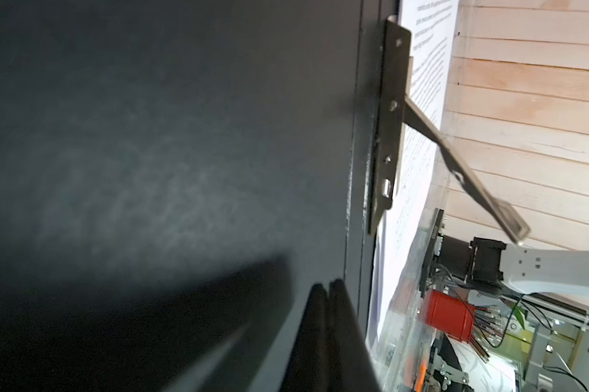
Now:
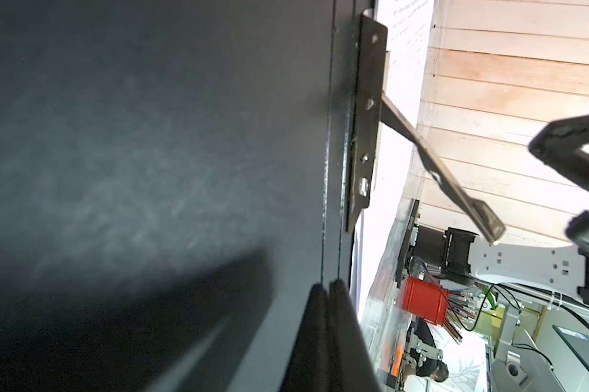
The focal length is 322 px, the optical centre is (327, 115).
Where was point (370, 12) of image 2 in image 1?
[394, 18]
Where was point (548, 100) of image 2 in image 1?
[579, 110]
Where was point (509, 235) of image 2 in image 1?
[542, 245]
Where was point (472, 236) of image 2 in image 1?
[502, 245]
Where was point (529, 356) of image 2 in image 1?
[562, 381]
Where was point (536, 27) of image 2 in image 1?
[565, 35]
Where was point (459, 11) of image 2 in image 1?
[483, 20]
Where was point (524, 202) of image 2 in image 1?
[554, 216]
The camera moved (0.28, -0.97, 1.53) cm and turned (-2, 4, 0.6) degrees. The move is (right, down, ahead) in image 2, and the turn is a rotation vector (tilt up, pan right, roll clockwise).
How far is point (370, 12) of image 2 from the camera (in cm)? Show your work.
Same point in image 1: (394, 18)
Lens distortion: small, but non-square pixels can throw off triangulation
Depth by eye ≈ 13.1 cm
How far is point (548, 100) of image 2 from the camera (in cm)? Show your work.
Same point in image 1: (579, 110)
Lens distortion: small
With the camera's turn undone = (579, 110) rotated by (2, -4, -0.6) degrees = (545, 97)
Disparity in x = 545 - 548 = -3 px, too small to triangulate
Depth by eye ≈ 78.3 cm
